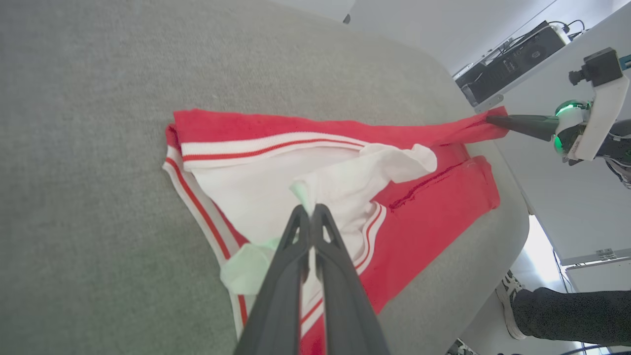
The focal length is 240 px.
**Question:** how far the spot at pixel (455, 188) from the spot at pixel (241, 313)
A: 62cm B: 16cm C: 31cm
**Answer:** C

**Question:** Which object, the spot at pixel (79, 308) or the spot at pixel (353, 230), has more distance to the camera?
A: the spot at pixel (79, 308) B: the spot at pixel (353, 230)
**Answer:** B

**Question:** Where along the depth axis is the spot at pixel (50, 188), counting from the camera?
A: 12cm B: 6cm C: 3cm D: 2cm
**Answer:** A

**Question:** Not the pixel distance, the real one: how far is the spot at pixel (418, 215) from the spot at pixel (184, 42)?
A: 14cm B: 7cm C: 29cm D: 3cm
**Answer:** C

